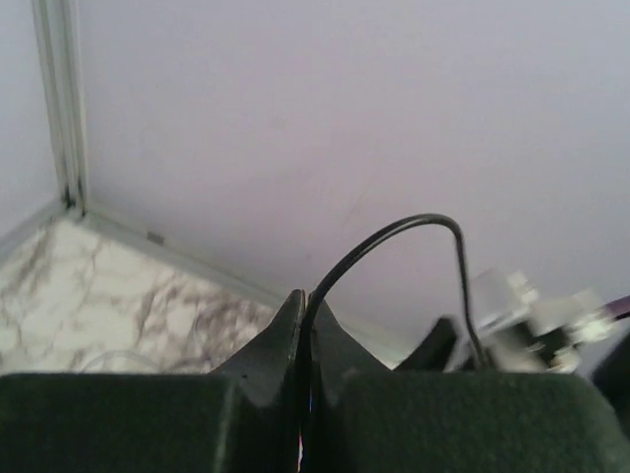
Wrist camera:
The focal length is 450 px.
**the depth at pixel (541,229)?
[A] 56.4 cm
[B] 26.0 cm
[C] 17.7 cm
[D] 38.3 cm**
A

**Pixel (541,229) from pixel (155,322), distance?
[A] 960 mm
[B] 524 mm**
B

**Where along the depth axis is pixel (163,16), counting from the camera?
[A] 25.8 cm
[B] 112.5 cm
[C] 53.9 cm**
C

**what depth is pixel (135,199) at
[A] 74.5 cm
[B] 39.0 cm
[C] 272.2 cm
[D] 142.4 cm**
A

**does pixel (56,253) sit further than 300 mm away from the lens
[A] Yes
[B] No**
A

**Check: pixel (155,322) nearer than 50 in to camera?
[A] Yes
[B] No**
A

